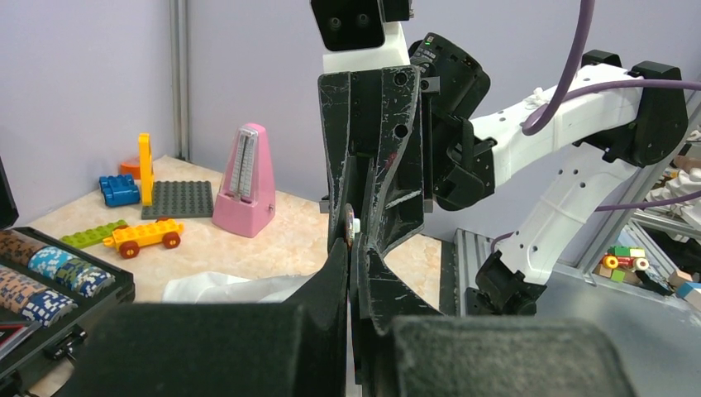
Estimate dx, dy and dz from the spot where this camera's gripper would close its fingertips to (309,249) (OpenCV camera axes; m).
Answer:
(-0.091, 0.079, 0.545)

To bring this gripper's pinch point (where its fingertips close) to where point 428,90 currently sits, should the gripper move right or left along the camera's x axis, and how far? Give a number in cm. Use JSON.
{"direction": "right", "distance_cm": 4.5}

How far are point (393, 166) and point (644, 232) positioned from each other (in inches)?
46.85

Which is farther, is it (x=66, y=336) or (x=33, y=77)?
(x=33, y=77)

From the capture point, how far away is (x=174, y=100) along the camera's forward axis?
86.2 cm

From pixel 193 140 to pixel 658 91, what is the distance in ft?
3.04

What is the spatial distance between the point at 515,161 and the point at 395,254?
0.41 m

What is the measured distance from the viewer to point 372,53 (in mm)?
232

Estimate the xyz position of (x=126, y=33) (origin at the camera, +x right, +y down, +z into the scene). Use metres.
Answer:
(-0.443, -0.318, 0.682)

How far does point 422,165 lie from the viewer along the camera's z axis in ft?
0.74

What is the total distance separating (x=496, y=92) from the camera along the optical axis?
2.356 feet

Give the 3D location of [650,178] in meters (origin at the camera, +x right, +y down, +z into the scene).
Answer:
(0.573, -0.040, 0.686)

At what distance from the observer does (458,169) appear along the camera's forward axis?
316 mm

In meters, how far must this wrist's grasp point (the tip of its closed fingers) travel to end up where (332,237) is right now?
0.03

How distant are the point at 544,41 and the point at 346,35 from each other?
59.6 cm

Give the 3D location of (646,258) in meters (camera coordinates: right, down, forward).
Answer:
(0.655, 0.135, 0.798)

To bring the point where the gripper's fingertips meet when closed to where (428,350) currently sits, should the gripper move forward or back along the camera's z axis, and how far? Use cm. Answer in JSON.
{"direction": "back", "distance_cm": 11.8}

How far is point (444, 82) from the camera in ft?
0.93

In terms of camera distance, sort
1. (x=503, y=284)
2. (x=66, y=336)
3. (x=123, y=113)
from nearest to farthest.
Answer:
(x=66, y=336) → (x=503, y=284) → (x=123, y=113)

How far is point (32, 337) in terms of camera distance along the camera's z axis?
1.256 ft

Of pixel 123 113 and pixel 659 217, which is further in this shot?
pixel 659 217

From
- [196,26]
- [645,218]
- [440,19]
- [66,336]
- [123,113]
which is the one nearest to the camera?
[66,336]

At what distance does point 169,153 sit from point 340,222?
88.1cm

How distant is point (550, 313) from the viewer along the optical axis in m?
0.03

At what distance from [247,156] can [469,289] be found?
484 millimetres

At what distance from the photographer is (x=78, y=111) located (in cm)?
63.0

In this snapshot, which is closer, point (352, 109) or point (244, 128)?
point (352, 109)
